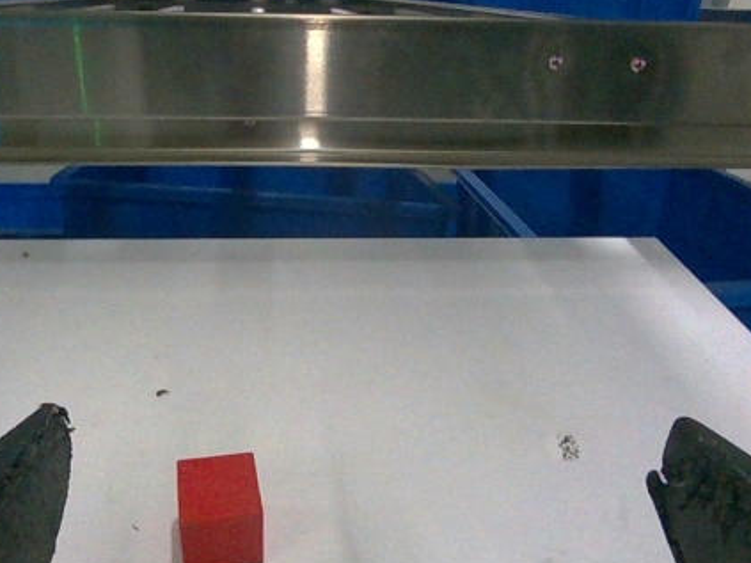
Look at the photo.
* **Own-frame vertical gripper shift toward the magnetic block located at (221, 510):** down
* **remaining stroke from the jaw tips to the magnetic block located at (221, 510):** 0.13 m
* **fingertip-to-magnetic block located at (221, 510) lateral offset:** 0.04 m left
